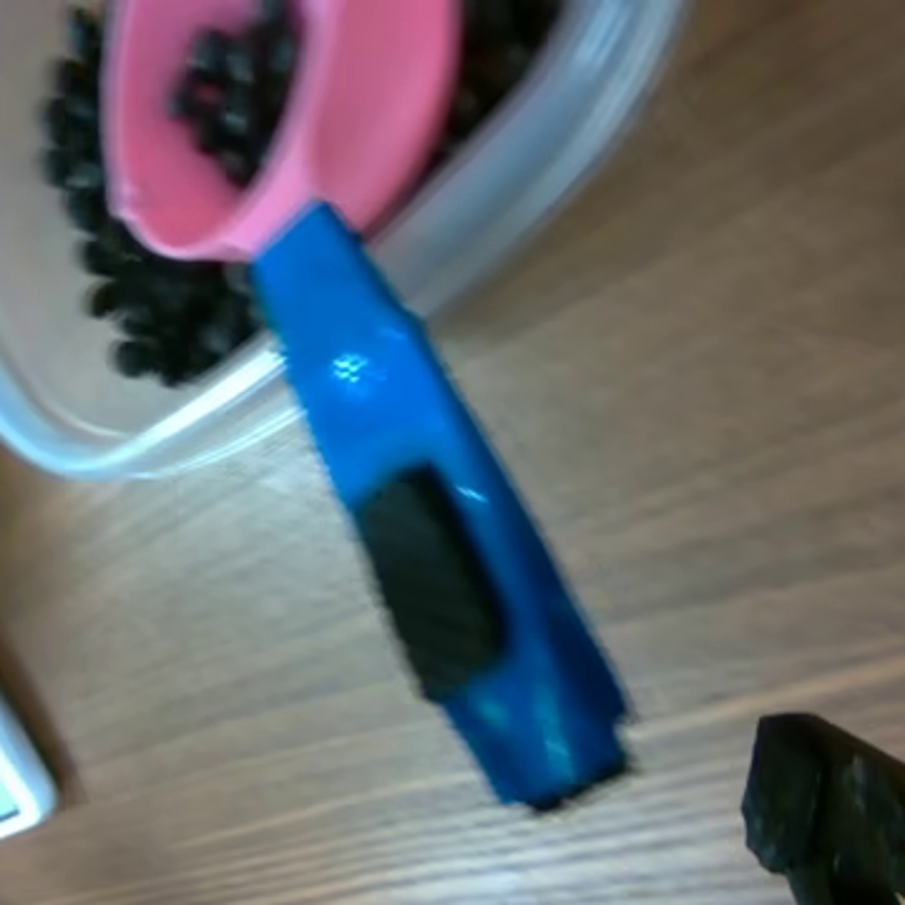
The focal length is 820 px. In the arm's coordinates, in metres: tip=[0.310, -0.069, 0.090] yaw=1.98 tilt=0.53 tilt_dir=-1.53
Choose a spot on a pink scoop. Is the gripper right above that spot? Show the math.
Pink scoop: pixel (378, 59)
Where the gripper would land: (602, 507)
Error right in the image ≈ -0.023 m
Error up in the image ≈ 0.084 m
Image right, in the arm's axes = (cos(yaw), sin(yaw)) = (cos(1.98), sin(1.98)) = (-0.398, 0.917)
Image up, in the arm's axes = (-sin(yaw), cos(yaw)) = (-0.917, -0.398)
Move = error right × image right + error up × image up = -0.023 × (-0.398, 0.917) + 0.084 × (-0.917, -0.398) = (-0.068, -0.055) m
Target = tip + move = (0.310, -0.069) + (-0.068, -0.055) = (0.242, -0.124) m
Distance to move = √((-0.068)² + (-0.055)²) = 0.087 m
Lined up (within 0.02 m)? 0.087 ≥ 0.02, so no
